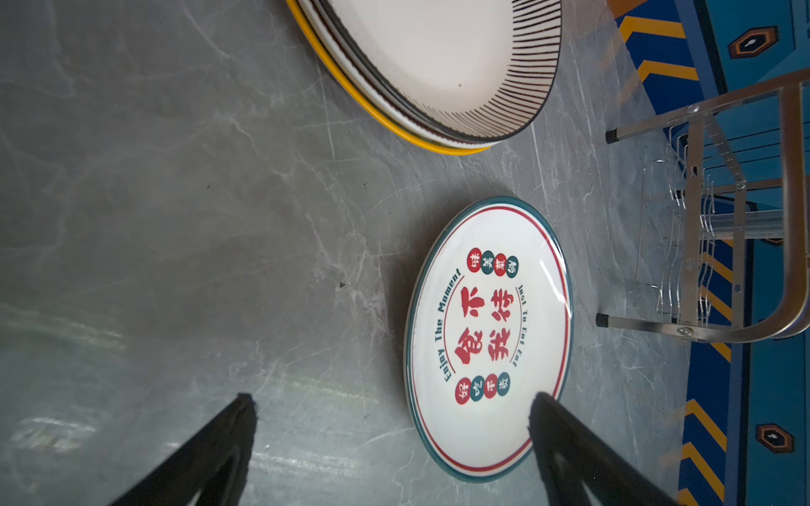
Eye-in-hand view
The along-axis distance from the fingertips to the dish rack at 696,225 works out to 21.6 cm.
The plate at 490,313 lies roughly 15.5 cm from the fingertips.
To be in line with the dish rack at 696,225, the fingertips should slide 31.9 cm to the right.
